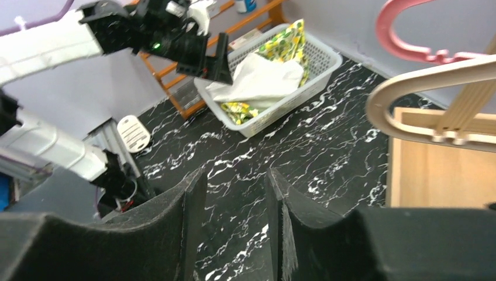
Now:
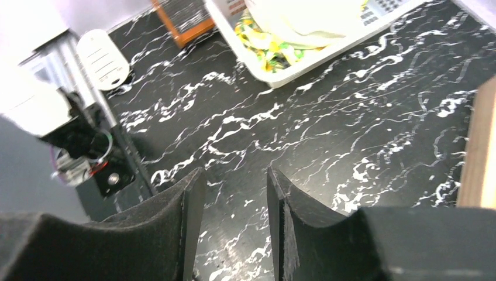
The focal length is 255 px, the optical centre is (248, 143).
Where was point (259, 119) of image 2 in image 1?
[239, 160]
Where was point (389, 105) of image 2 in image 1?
[330, 138]
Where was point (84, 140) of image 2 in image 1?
[118, 182]
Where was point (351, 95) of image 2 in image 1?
[303, 135]
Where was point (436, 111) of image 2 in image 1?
[364, 138]
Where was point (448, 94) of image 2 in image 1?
[371, 126]
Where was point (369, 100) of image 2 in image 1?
[316, 137]
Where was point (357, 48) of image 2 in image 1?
[305, 104]
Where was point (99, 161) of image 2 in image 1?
[128, 200]
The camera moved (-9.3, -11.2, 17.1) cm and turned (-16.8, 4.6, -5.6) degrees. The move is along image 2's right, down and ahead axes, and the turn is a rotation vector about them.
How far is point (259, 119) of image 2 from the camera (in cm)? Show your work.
Same point in image 1: (239, 160)
Lens distortion: small
With the camera's turn undone = (239, 160) rotated by (16.8, -4.6, 5.6) degrees = (220, 82)
Disparity in x = 220 - 259 = -39 px
Pixels from centre = 220 - 248 = -28 px
Depth = (focal length · move right - pixels from centre · move ahead) / disparity = (255 · (-9.3) - (-28) · 17.1) / (-39) = (-2371.5 - (-478.8)) / (-39) = -1892.7 / (-39) = 48.5 cm
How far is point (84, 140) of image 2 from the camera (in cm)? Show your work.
Same point in image 1: (118, 182)
Lens distortion: small
With the camera's turn undone = (118, 182) rotated by (16.8, -4.6, 5.6) degrees = (90, 92)
Disparity in y = 92 - 140 = -48 px
Pixels from centre = 92 - 143 = -51 px
Depth = (focal length · move down - pixels from centre · move ahead) / disparity = (255 · (-11.2) - (-51) · 17.1) / (-48) = (-2856 - (-872.1)) / (-48) = -1983.9 / (-48) = 41.3 cm
